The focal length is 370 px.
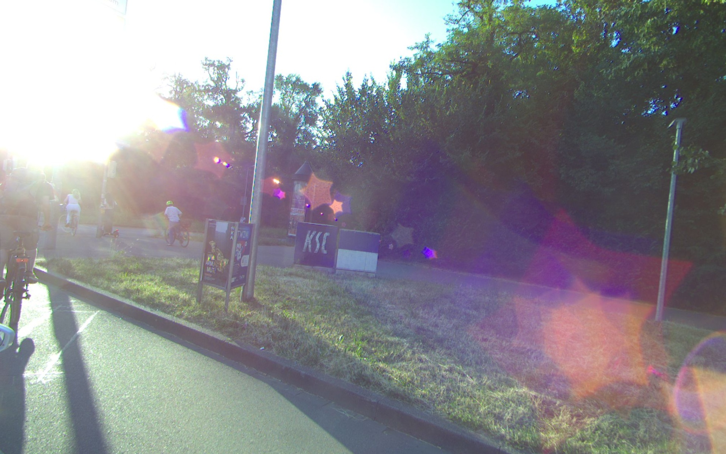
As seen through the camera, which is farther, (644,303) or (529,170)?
(529,170)

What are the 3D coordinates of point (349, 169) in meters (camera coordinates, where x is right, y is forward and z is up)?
(-0.89, 21.71, 3.80)

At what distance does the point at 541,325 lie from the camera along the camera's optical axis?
6389mm

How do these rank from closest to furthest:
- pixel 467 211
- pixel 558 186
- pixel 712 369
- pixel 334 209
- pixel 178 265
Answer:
pixel 712 369
pixel 178 265
pixel 558 186
pixel 467 211
pixel 334 209

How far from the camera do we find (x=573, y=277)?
45.5ft

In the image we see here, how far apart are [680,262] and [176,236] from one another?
17.6m

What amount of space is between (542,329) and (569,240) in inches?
364

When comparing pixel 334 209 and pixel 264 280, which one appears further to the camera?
pixel 334 209

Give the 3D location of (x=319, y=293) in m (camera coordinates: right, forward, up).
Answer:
(-0.84, 7.00, -1.00)

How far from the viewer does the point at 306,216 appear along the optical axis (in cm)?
2389

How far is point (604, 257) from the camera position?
13.2 metres

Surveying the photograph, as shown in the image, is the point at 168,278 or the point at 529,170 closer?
the point at 168,278

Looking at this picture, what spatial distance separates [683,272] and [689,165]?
818 centimetres

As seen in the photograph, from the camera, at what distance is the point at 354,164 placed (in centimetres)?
1979

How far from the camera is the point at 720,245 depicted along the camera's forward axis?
1152cm

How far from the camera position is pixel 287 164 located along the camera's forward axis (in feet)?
181

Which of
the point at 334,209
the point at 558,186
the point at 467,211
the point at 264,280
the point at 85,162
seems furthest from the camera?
the point at 334,209

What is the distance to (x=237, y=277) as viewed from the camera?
5178 millimetres

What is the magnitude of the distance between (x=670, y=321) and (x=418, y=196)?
989 cm

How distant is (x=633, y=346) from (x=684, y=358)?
25.4 inches

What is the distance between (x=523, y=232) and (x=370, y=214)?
759 centimetres

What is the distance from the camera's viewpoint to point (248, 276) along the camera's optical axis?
5.58m

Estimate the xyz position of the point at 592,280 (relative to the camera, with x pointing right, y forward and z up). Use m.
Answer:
(8.38, 13.75, -1.55)
